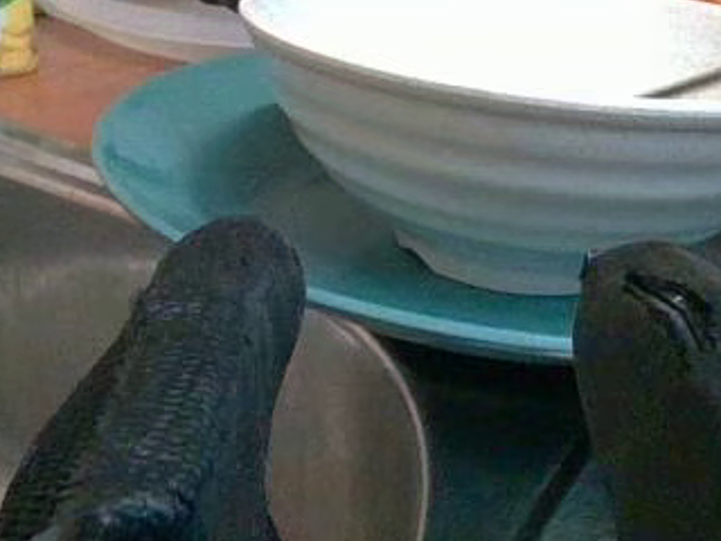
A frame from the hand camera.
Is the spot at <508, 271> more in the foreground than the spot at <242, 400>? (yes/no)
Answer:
no
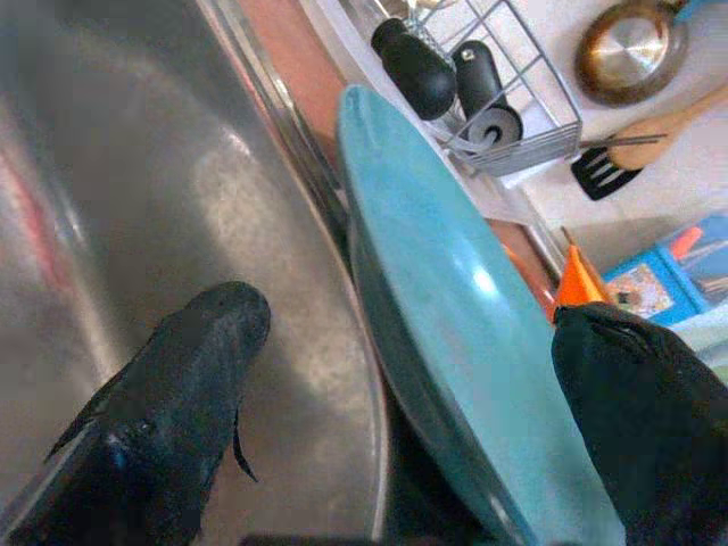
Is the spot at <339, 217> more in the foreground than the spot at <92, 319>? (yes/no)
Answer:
yes
